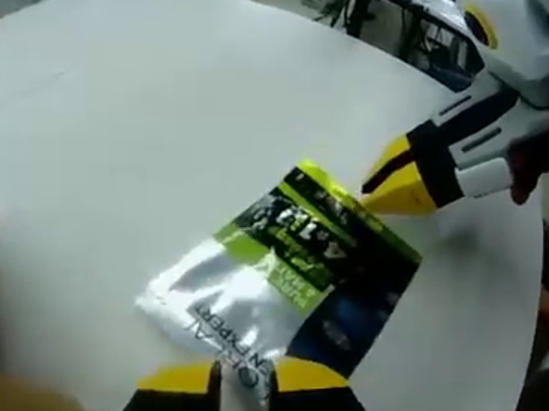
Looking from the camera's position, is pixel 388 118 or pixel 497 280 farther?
pixel 388 118

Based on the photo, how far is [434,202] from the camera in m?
0.170

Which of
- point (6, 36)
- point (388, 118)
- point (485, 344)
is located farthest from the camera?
point (6, 36)

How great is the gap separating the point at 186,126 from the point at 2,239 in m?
0.180

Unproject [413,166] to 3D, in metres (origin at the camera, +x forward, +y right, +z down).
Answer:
(0.175, 0.083, -0.023)

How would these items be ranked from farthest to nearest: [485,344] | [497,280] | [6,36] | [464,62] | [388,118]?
1. [464,62]
2. [6,36]
3. [388,118]
4. [497,280]
5. [485,344]

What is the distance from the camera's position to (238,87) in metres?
0.318

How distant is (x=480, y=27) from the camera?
0.390ft

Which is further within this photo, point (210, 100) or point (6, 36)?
point (6, 36)

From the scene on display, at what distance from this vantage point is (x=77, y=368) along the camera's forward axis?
0.128 metres

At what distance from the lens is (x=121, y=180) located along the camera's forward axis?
0.703ft

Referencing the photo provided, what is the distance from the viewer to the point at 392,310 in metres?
0.185

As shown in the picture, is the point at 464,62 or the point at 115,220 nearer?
the point at 115,220

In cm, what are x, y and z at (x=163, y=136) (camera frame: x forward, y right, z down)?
(25.1, -9.2, -5.9)

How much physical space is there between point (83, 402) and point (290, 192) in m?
0.194

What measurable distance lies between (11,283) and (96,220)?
7.6 cm

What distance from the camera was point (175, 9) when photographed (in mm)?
490

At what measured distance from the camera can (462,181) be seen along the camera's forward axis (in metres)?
0.148

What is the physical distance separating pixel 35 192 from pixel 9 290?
84 mm

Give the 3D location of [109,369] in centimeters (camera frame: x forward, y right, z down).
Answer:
(13.3, -8.5, 8.7)

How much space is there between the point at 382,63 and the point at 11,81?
549 millimetres

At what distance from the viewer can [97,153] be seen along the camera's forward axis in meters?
0.228

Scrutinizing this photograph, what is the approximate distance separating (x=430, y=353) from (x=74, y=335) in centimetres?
21.6
